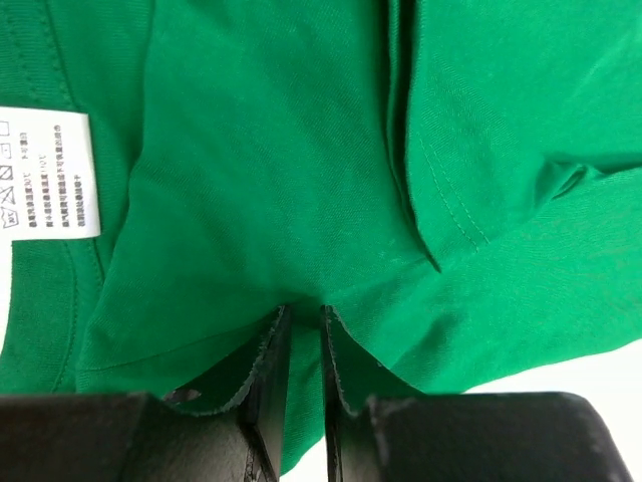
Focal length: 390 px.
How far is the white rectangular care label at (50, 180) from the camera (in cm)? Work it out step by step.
True size ≈ 3.5 cm
Endpoints: (50, 110), (50, 239)
Apparent size = 239 - 110 = 129 px
Distance from the camera = focal length × true size / apparent size = 390 × 3.5 / 129 = 10.6 cm
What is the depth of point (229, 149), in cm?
11.5
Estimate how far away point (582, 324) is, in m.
0.21
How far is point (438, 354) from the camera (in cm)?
17.8
